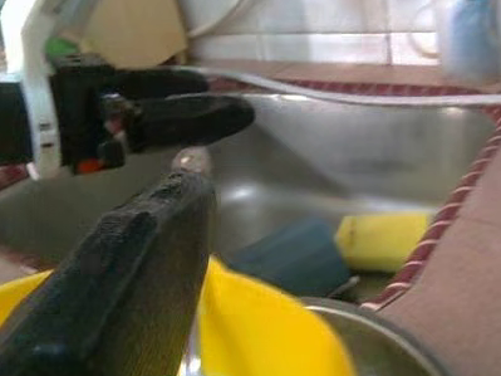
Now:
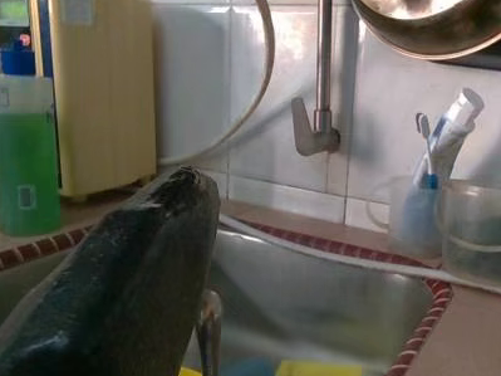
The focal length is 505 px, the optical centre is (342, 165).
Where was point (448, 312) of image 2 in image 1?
out of view
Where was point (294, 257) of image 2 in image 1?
[338, 108]
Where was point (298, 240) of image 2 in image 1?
[340, 89]
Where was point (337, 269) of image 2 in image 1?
[385, 113]
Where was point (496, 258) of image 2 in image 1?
out of view
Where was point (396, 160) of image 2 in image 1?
out of view
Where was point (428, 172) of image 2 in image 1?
out of view
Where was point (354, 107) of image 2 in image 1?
out of view
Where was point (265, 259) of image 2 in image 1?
[310, 116]
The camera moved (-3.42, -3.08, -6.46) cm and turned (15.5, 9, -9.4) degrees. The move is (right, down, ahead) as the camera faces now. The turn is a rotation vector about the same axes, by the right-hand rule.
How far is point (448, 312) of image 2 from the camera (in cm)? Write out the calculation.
Match in image 1: out of view, so can't triangulate
Depth by eye: about 44.8 cm
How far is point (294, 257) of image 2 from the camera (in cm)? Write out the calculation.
Match in image 1: (338, 108)
Lens distortion: small
Without the rotation = (338, 108) rotated by (-15.5, -9, 9.4) degrees = (256, 239)
Parallax in x = 256 - 294 = -38 px
Pixels from centre = 256 - 342 = -86 px
Depth = (focal length * move right - pixels from centre * move ahead) / parallax = (505 * (-3.42) - (-86) * (-6.46)) / (-38) = (-1727.1 - 555.56) / (-38) = -2282.66 / (-38) = 60.1 cm
